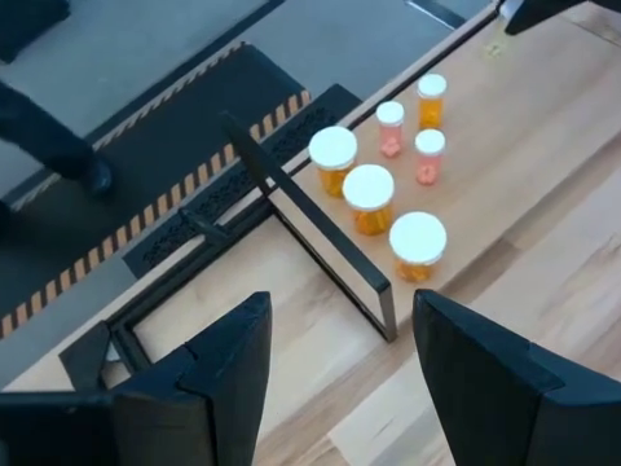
What's the z-distance of the surface at (419, 179) from the camera in metres? approx. 0.43 m
From the camera's point of view, how much farther is the surface at (97, 51) than the surface at (230, 436) in metres? approx. 1.97 m
Depth ordering question: the surface at (514, 77) in front of the surface at (57, 268) relative to the camera? (yes/no) yes
How much more depth does the surface at (338, 21) have than the surface at (23, 346) in metres? approx. 0.39 m
